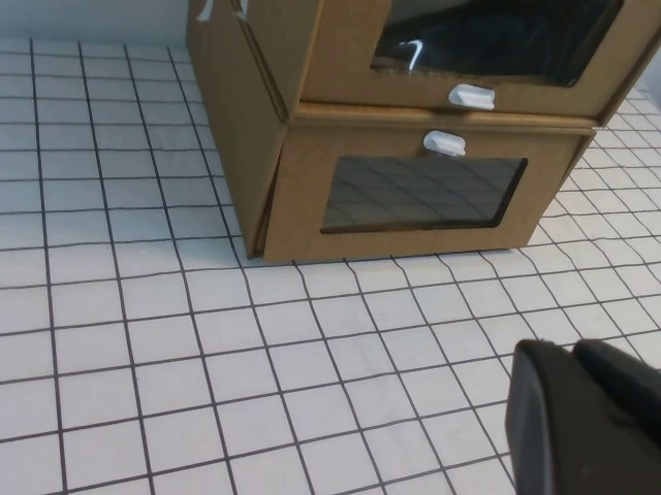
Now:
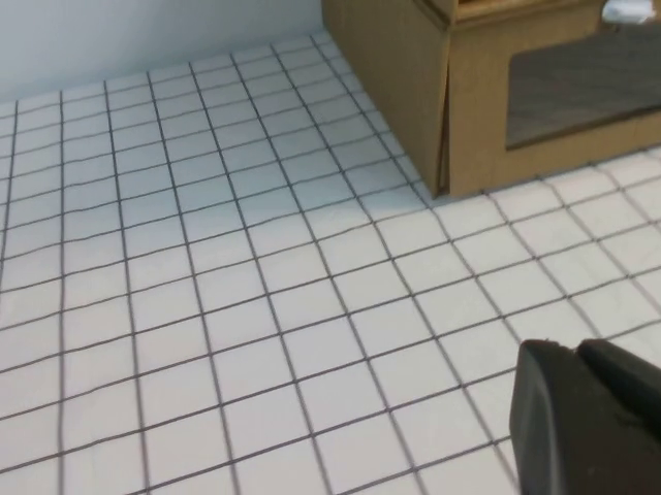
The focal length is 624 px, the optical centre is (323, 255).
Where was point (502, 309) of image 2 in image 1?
[282, 385]
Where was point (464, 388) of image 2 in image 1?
[228, 461]
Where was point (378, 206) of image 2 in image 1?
[192, 255]
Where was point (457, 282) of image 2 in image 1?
[248, 349]
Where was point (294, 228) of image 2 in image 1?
[100, 259]
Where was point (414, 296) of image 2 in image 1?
[205, 357]
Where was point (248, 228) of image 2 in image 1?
[49, 248]
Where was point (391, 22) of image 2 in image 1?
[245, 82]
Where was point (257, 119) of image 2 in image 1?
[90, 125]
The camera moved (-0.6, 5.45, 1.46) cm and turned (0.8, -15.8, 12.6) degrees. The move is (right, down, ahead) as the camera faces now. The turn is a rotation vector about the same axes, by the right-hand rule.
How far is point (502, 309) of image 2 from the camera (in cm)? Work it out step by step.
Same point in image 1: (282, 385)
Lens distortion: small
Without the rotation = (282, 385) rotated by (-0.8, 15.8, -12.6) degrees = (487, 384)
Shift in y = 384 - 309 = 75 px
Pixels from centre = 384 - 255 = 129 px
Depth = (focal length * move down - pixels from centre * move ahead) / shift = (624 * 5.45 - 129 * 1.46) / 75 = (3400.8 - 188.34) / 75 = 3212.46 / 75 = 42.8 cm
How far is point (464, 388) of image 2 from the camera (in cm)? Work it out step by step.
Same point in image 1: (228, 461)
Lens distortion: small
Without the rotation = (228, 461) rotated by (-0.8, 15.8, -12.6) degrees = (449, 469)
Shift in y = 469 - 388 = 81 px
Pixels from centre = 469 - 255 = 214 px
Depth = (focal length * move down - pixels from centre * move ahead) / shift = (624 * 5.45 - 214 * 1.46) / 81 = (3400.8 - 312.44) / 81 = 3088.36 / 81 = 38.1 cm
